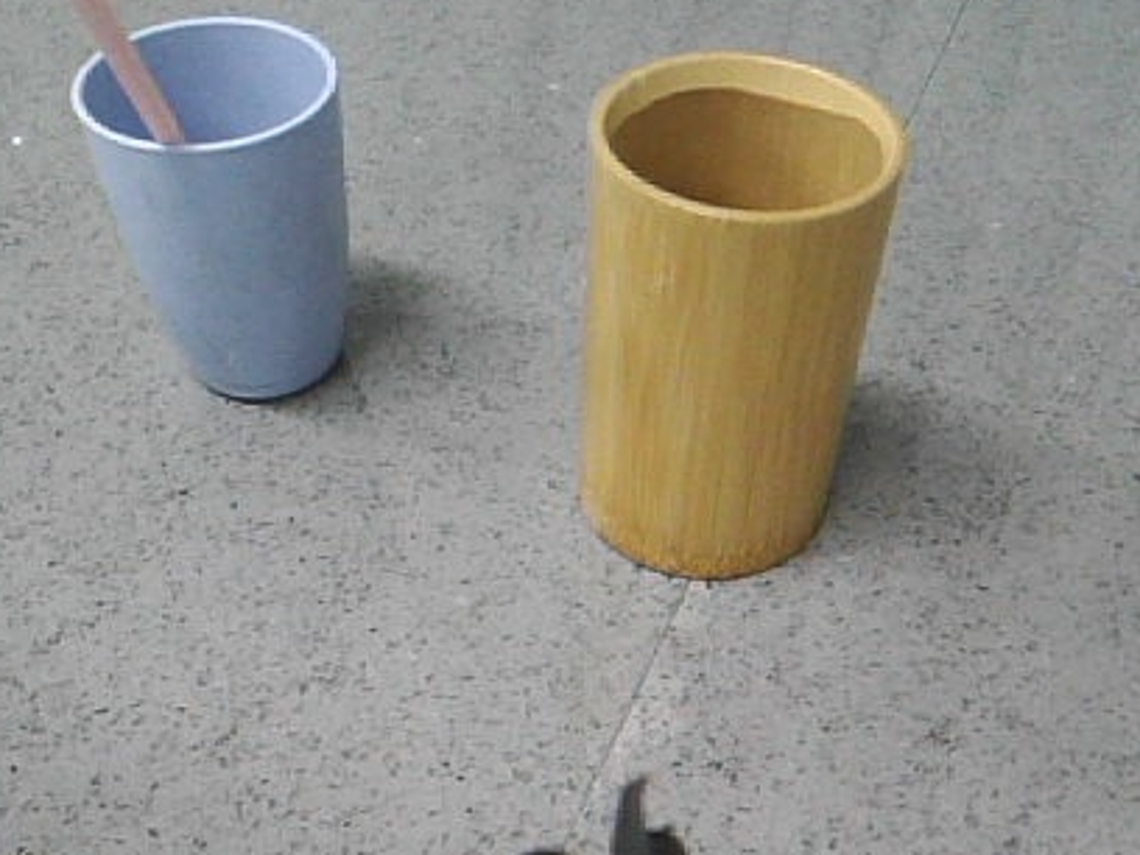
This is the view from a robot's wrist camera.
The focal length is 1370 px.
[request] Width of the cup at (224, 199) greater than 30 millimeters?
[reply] yes
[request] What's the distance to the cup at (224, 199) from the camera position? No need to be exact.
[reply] The cup at (224, 199) sits about 16 inches away.
